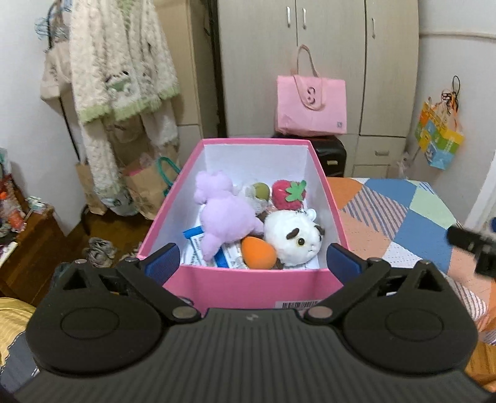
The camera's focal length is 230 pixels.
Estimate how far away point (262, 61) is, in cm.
95.1
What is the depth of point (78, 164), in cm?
110.3
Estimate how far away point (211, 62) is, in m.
1.19
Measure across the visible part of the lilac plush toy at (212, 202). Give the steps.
True size ≈ 10.2 cm
Edge pixels: (198, 173), (233, 241)
Apparent size = √((233 - 198)² + (241 - 173)²) = 76 px
